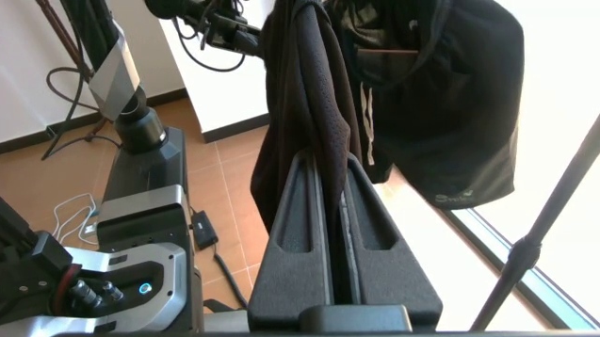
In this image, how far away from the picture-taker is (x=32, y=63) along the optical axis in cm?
225.0

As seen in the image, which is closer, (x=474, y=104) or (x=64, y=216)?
(x=474, y=104)

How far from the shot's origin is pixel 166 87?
102.34 inches

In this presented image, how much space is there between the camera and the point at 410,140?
2.083ft

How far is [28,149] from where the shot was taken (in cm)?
247.8

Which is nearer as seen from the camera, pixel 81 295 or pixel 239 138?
pixel 81 295

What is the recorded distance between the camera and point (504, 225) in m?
1.248

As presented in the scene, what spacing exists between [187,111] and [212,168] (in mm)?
840

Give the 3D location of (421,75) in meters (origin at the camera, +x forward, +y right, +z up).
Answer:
(0.538, 0.215, 0.164)

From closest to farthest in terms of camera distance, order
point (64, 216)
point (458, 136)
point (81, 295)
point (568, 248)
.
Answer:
point (81, 295) < point (458, 136) < point (568, 248) < point (64, 216)

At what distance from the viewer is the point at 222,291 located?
128.4 cm

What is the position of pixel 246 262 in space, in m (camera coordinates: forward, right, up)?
(1.376, -0.246, -0.427)

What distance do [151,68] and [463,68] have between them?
255.7 centimetres

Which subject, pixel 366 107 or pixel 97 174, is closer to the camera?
pixel 366 107

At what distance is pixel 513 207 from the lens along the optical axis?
1207mm

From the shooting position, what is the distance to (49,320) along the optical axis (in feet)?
1.176

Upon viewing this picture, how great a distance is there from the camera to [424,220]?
1431mm

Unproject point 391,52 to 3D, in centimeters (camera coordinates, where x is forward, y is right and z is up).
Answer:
(57.2, 17.2, 21.9)

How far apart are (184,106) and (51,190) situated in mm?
1116

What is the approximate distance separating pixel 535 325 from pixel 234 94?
74.53 inches

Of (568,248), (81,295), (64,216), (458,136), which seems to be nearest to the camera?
(81,295)

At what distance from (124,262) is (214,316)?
0.603 metres

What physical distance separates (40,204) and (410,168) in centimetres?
228.5
